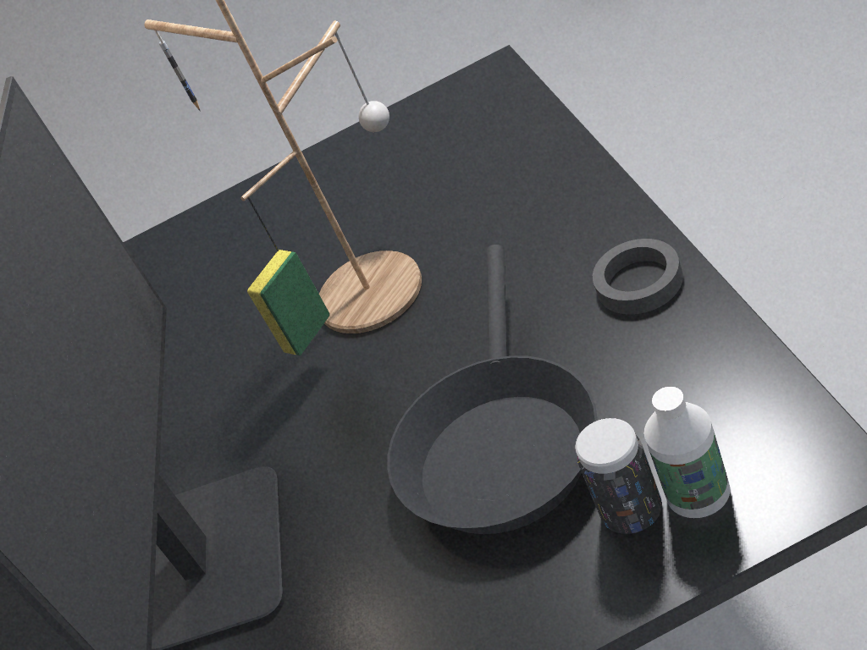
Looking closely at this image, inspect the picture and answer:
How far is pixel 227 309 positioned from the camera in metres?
1.829

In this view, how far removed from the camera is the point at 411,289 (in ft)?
5.593

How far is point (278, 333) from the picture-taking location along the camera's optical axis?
5.219 ft

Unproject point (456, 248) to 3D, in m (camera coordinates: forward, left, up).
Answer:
(1.755, -0.031, 0.102)

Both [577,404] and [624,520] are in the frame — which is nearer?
[624,520]

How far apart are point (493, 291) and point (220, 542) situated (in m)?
0.434

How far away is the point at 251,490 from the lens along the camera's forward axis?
1.551 meters

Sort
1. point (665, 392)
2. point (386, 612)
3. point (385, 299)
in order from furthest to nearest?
point (385, 299), point (386, 612), point (665, 392)

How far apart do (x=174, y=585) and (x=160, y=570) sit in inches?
1.36

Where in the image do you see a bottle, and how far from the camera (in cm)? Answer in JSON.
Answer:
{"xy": [686, 455], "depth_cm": 125.9}

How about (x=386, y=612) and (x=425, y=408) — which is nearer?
(x=386, y=612)

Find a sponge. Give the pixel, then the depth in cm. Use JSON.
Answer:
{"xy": [289, 302], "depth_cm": 157.7}

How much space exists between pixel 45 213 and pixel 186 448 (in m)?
0.414

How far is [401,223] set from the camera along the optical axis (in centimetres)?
183.4

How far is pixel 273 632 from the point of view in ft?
4.608

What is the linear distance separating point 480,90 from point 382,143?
0.171 m

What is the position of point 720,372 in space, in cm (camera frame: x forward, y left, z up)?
(145.0, -31.7, -5.3)

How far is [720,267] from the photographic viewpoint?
8.400 ft

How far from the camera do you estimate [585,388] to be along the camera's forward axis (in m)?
1.438
